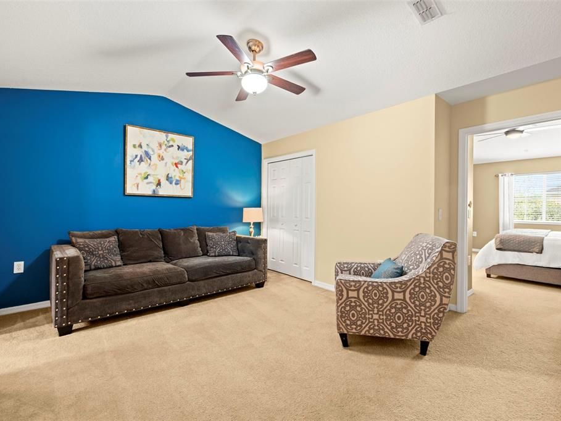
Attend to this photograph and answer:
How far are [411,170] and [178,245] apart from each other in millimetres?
3054

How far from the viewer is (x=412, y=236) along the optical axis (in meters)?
3.24

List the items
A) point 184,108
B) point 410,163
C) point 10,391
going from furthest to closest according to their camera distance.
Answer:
1. point 184,108
2. point 410,163
3. point 10,391

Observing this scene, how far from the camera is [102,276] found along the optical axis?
278 cm

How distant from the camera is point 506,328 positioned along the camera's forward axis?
2809mm

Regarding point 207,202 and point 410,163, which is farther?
point 207,202

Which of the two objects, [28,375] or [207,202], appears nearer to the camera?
[28,375]

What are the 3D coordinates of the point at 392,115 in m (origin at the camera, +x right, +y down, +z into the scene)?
(1.31, -1.11, 3.40)

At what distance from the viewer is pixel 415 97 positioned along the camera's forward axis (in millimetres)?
3187

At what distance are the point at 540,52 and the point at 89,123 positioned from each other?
180 inches

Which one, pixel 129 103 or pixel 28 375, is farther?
pixel 129 103

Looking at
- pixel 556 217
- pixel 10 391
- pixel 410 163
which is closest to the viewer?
pixel 10 391

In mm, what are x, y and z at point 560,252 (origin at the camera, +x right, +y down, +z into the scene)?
(3979, 600, 4175)

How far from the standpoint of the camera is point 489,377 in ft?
6.50

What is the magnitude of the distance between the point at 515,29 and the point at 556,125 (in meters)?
3.50

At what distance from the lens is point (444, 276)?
2158mm

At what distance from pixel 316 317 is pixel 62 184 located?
10.7 ft

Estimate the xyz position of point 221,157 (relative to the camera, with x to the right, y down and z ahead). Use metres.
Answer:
(-0.96, -0.88, 4.73)

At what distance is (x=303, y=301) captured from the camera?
3510mm

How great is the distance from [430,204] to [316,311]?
5.50 feet

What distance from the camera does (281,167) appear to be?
16.2ft

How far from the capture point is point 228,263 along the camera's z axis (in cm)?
370

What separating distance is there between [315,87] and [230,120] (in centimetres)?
174
